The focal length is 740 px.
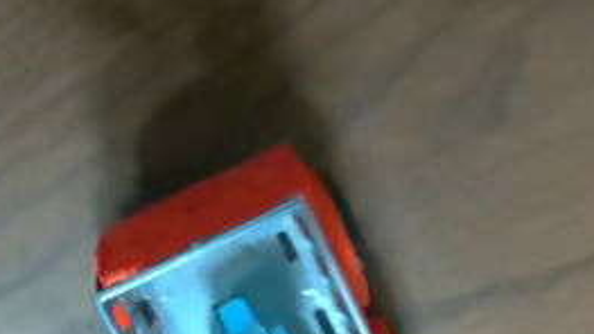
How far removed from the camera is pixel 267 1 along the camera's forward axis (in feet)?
0.62

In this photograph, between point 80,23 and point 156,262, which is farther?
point 80,23

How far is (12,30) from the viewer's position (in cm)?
17.9

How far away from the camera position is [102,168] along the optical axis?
188 millimetres

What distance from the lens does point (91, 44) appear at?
0.18 metres

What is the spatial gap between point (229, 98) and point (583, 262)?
0.11m

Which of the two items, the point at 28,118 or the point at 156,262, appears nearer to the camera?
the point at 156,262

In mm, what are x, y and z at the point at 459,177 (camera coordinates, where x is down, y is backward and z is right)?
(3, -203, 43)

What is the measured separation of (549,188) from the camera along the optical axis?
0.682ft

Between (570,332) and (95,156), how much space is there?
5.62 inches

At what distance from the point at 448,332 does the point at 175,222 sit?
100mm

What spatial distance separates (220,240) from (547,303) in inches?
4.92

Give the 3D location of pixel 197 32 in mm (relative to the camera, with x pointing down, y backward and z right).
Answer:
(-33, -187, -25)

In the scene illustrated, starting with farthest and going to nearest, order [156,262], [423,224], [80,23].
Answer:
[423,224] > [80,23] > [156,262]

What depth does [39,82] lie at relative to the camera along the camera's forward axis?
182 mm

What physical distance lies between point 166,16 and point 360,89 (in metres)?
0.05

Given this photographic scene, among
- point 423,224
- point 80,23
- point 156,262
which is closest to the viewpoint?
point 156,262

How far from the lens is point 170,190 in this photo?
0.19m

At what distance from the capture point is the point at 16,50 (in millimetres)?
180

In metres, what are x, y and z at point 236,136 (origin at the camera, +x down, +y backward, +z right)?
(-0.008, -0.192, -0.016)

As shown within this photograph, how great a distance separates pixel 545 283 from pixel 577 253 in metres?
0.01

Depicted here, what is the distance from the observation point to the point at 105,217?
0.624 feet
